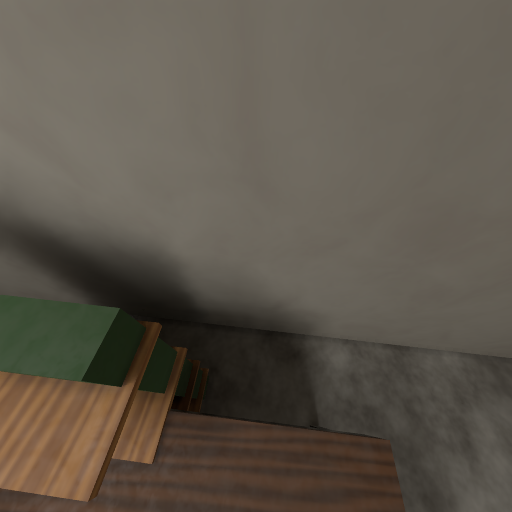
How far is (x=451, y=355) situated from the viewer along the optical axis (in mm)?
1699

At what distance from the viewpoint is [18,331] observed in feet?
1.457

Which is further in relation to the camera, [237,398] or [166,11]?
[237,398]

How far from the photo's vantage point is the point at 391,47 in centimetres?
37.2

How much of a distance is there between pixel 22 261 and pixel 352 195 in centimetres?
182.7

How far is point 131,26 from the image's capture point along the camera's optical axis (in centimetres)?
38.5

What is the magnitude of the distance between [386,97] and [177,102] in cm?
46.9

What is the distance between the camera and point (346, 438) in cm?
72.7

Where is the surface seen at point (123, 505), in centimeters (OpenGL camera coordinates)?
(-40.9, -77.1, -62.0)

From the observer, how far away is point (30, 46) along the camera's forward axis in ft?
1.391

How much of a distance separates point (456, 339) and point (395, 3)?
6.569ft

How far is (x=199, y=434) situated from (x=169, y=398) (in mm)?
167

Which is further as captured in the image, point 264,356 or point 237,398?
point 264,356

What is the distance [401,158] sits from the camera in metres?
0.524

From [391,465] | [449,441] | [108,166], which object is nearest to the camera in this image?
[108,166]

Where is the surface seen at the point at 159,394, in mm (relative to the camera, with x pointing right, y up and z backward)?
(-374, -537, -778)

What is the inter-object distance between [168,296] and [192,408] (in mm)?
711

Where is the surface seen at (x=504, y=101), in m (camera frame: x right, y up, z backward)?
(0.514, 0.320, -0.415)

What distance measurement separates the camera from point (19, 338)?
1.429 feet

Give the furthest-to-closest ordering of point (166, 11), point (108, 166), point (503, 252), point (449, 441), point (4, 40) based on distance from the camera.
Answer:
1. point (449, 441)
2. point (503, 252)
3. point (108, 166)
4. point (4, 40)
5. point (166, 11)

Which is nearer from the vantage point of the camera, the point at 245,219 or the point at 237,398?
the point at 245,219

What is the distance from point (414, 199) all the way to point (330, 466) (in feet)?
3.023

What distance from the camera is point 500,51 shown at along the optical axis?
0.362 metres
